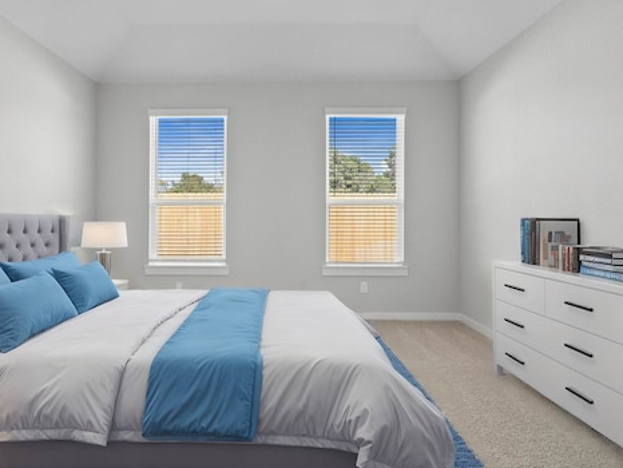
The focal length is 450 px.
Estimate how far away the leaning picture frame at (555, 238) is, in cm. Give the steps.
Edge pixels: (555, 218), (555, 267)
Physical size ≈ 32.7 cm
Apparent size = 267 - 218 = 49 px
Distance = focal length × physical size / apparent size = 450 × 32.7 / 49 = 300.3 cm
